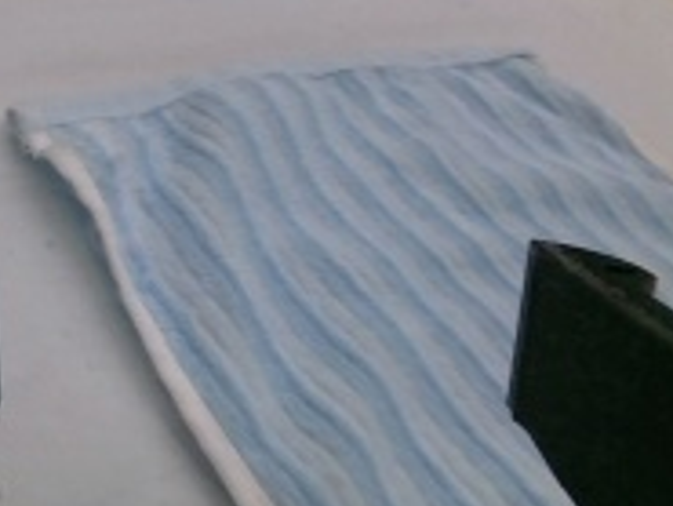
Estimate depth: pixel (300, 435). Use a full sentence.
The camera sees pixel (300, 435) at a depth of 19.3 cm.

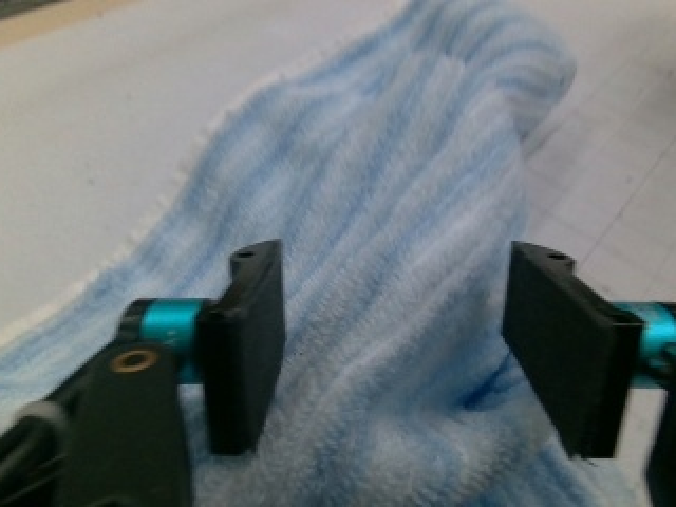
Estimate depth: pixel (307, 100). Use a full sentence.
The camera sees pixel (307, 100) at a depth of 20.1 cm.

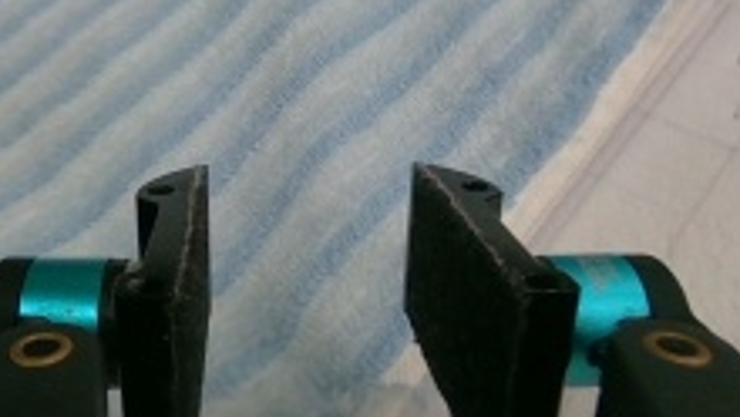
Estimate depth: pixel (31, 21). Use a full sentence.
The camera sees pixel (31, 21) at a depth of 21.2 cm.

